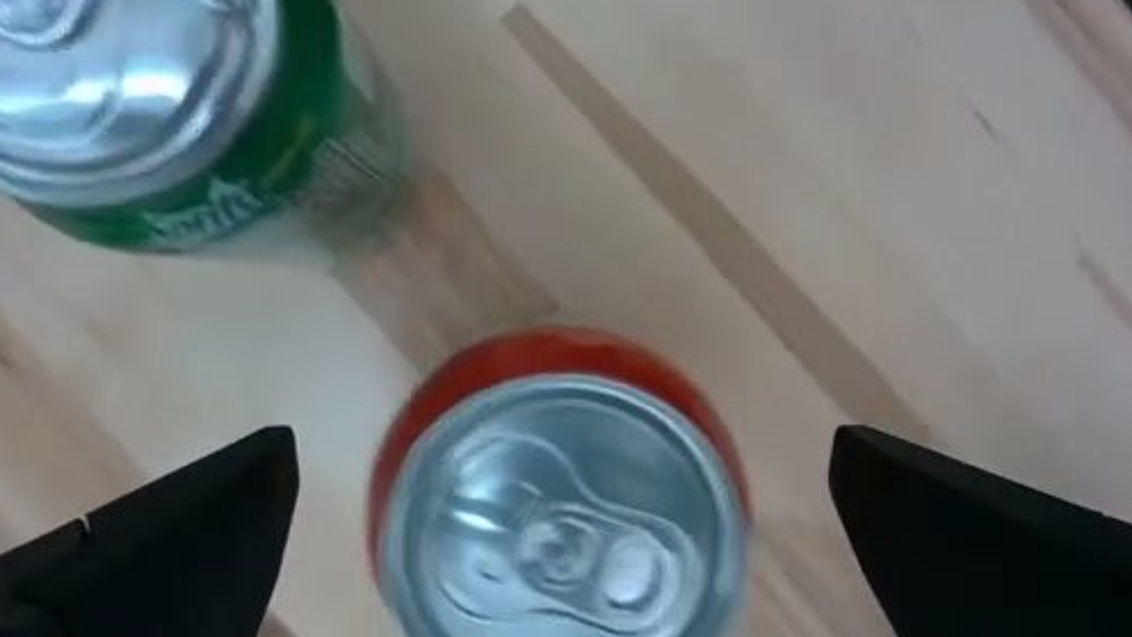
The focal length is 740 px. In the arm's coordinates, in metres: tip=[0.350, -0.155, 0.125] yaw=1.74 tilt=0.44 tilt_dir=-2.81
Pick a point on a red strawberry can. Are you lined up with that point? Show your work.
Red strawberry can: at (560, 517)
Spot straight below the gripper: (566, 461)
Error right in the image ≈ -0.001 m
Error up in the image ≈ -0.007 m
Image right, in the arm's axes = (cos(yaw), sin(yaw)) = (cos(1.74), sin(1.74)) = (-0.168, 0.986)
Image up, in the arm's axes = (-sin(yaw), cos(yaw)) = (-0.986, -0.168)
Move = error right × image right + error up × image up = -0.001 × (-0.168, 0.986) + (-0.007) × (-0.986, -0.168) = (0.007, 0.000) m
Target = tip + move = (0.350, -0.155) + (0.007, 0.000) = (0.357, -0.155) m
Length of the move = √(0.007² + 0.000²) = 0.007 m
Lined up (within 0.02 m)? 0.007 < 0.02, so yes
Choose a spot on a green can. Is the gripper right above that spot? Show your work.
Green can: at (128, 83)
Spot straight below the gripper: (566, 461)
Error right in the image ≈ -0.058 m
Error up in the image ≈ 0.052 m
Image right, in the arm's axes = (cos(yaw), sin(yaw)) = (cos(1.74), sin(1.74)) = (-0.168, 0.986)
Image up, in the arm's axes = (-sin(yaw), cos(yaw)) = (-0.986, -0.168)
Move = error right × image right + error up × image up = -0.058 × (-0.168, 0.986) + 0.052 × (-0.986, -0.168) = (-0.042, -0.066) m
Target = tip + move = (0.350, -0.155) + (-0.042, -0.066) = (0.308, -0.221) m
Length of the move = √((-0.042)² + (-0.066)²) = 0.078 m
Lined up (within 0.02 m)? 0.078 ≥ 0.02, so no
